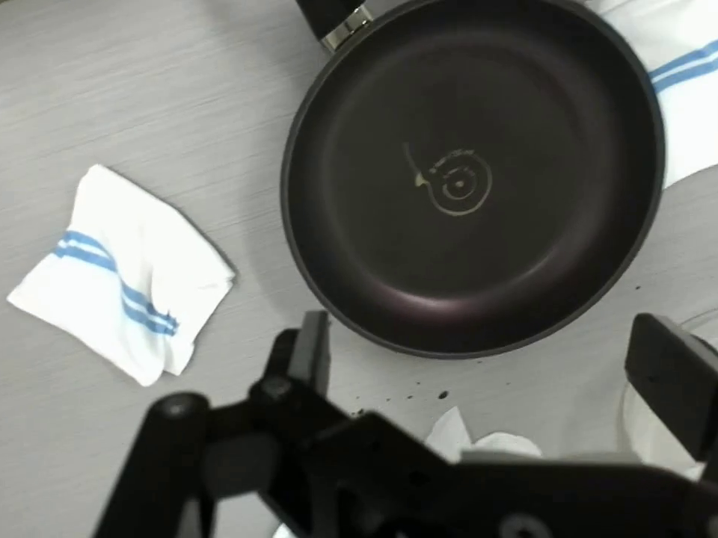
Tell me how far it is between the folded cloth at (134, 276) and the pan at (477, 246). (in cm)
30.0 cm.
Which is farther out, the desk at (6, 418) or the folded cloth at (134, 276)?
The desk.
What's the camera depth reading for pixel (585, 342)? (in cm)
56.7 cm.
Camera distance of pixel (66, 152)? (in cm)
45.8 cm.
Say the depth of the pan at (477, 246). (in cm)
49.6 cm.
In this picture, how far from the camera is pixel (448, 470)? (in cm)
8.5 cm.
